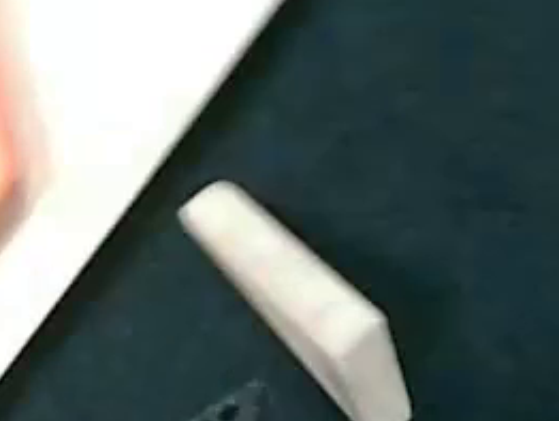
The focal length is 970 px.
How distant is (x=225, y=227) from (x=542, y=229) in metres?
0.049

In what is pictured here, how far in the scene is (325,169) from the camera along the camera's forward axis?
143 mm

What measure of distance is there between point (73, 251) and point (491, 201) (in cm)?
6.1

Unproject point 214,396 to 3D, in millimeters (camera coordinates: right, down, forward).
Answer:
(-10, 28, 148)

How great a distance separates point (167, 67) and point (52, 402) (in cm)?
5.3

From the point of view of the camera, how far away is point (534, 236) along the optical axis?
0.479 feet

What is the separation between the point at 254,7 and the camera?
0.440 feet

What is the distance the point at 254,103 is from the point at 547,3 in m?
0.045

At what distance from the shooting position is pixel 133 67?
0.453 ft

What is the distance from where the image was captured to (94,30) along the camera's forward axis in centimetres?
13.7

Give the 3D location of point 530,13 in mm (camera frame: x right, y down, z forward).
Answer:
(36, -28, 141)

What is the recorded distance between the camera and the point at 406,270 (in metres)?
0.146

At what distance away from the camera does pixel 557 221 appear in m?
0.146

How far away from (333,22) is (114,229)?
43 mm

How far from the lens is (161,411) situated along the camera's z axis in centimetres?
14.8

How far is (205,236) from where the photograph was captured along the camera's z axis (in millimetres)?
140

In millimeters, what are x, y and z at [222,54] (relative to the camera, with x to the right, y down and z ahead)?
(-8, -21, 134)

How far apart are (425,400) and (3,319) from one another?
0.064 meters
